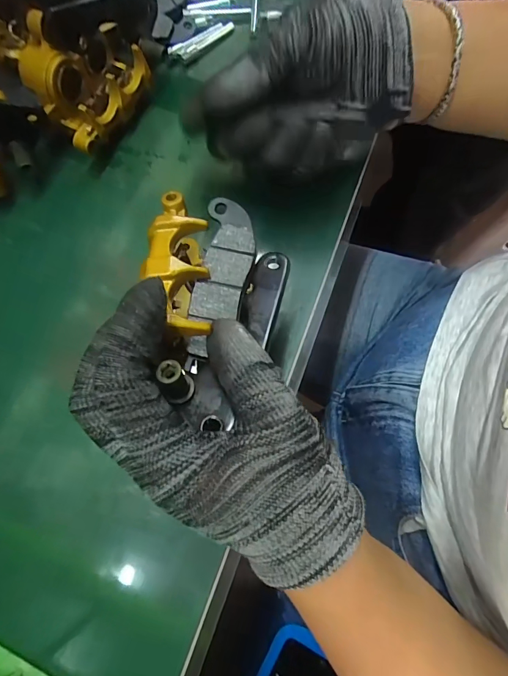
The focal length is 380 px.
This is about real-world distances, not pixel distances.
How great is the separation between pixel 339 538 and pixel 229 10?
0.410 meters

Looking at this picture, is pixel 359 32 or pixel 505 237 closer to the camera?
pixel 359 32

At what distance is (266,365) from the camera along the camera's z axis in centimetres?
16.0

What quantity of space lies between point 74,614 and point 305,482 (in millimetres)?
210

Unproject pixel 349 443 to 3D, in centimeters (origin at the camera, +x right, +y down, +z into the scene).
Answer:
(8.6, 9.7, 34.7)

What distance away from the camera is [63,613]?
0.241m

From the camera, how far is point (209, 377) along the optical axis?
177 mm

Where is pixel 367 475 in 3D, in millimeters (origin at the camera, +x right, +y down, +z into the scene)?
(94, 114, 316)

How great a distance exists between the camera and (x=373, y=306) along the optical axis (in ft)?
1.341

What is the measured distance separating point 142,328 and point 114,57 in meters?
0.266

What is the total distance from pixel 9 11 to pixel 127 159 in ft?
0.479

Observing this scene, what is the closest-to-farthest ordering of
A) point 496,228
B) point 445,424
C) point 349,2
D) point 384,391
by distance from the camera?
point 349,2 < point 445,424 < point 384,391 < point 496,228

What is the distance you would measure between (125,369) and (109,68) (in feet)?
0.876

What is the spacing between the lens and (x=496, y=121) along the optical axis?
0.889 ft

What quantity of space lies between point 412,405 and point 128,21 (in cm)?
35.0

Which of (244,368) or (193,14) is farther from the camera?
(193,14)

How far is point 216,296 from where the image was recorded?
19.1 cm

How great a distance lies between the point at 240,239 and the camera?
200 mm

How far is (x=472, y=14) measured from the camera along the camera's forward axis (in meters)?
0.238

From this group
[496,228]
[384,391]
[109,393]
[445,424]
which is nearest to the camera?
[109,393]

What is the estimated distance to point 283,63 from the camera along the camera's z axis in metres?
0.211

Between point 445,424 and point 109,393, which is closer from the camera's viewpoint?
point 109,393

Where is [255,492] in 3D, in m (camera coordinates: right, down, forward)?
(0.001, 0.058, 0.142)
